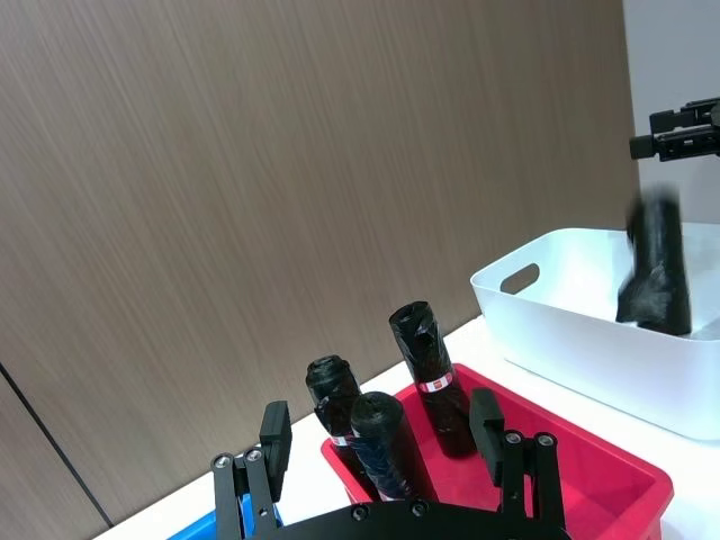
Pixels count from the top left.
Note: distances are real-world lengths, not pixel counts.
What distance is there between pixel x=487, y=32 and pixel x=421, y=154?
Looks like 20.4 centimeters.
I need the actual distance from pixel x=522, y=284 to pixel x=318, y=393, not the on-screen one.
Straight line: 45.6 centimeters.
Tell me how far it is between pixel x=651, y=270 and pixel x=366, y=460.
Around 30.5 centimeters.
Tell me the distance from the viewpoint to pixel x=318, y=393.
The depth is 37.8 centimeters.
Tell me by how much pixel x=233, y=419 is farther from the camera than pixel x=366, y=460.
25.3 centimeters behind.
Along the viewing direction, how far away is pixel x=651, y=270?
Roughly 39.7 centimeters from the viewpoint.
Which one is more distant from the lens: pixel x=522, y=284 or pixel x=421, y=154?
Pixel x=522, y=284 is the farther one.
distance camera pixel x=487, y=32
About 62.7 centimeters from the camera.
